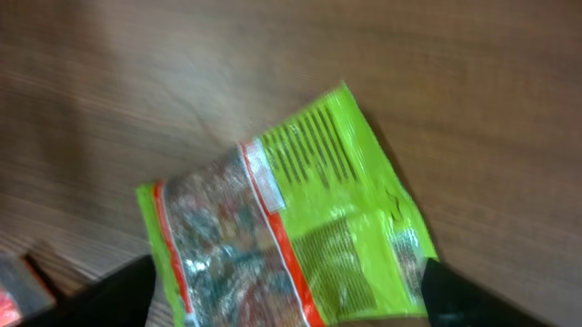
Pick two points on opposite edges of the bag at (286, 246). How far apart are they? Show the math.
Actual size ≈ 17.8 cm
Opposite edges: (172, 305), (403, 188)
Apparent size = √((403 − 172)² + (305 − 188)²) = 259 px
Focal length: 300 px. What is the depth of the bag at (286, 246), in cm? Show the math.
Depth = focal length × actual size / apparent size = 300 × 17.8 / 259 = 20.6 cm
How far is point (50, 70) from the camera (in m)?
0.259
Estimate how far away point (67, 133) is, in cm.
24.6
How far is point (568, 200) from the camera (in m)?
0.173
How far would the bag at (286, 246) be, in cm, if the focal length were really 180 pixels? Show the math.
Depth = focal length × actual size / apparent size = 180 × 17.8 / 259 = 12.4 cm
